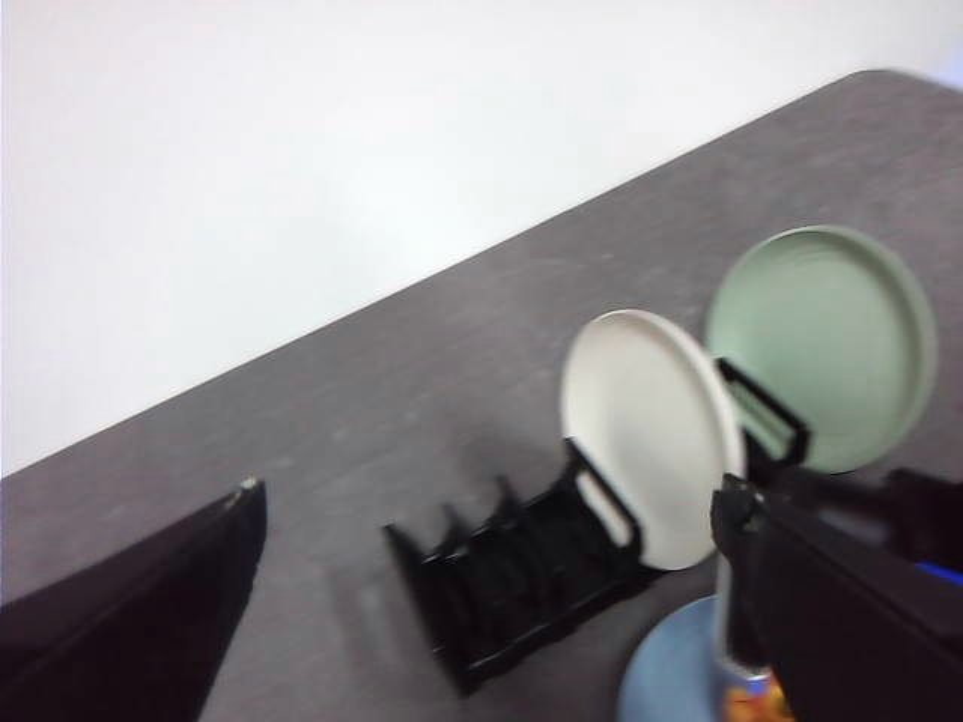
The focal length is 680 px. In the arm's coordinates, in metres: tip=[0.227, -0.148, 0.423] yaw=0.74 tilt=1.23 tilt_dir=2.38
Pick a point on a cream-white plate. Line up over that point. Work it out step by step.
Cream-white plate: pixel (646, 438)
Where the gripper would land: below the picture
Gap right in the picture ≈ 0.063 m
Gap up in the picture ≈ 0.303 m
Picture right, in the arm's axes = (cos(yaw), sin(yaw)) = (cos(0.74), sin(0.74)) = (0.738, 0.674)
Picture up, in the arm's axes = (-sin(yaw), cos(yaw)) = (-0.674, 0.738)
Move = gap right · picture right + gap up · picture up = 0.063 · (0.738, 0.674) + 0.303 · (-0.674, 0.738) = (-0.158, 0.266) m
New position = tip + move = (0.227, -0.148) + (-0.158, 0.266) = (0.069, 0.118) m
Distance to move = √((-0.158)² + 0.266²) = 0.309 m
Lined up to begin with (within 0.02 m)? 0.309 ≥ 0.02, so no
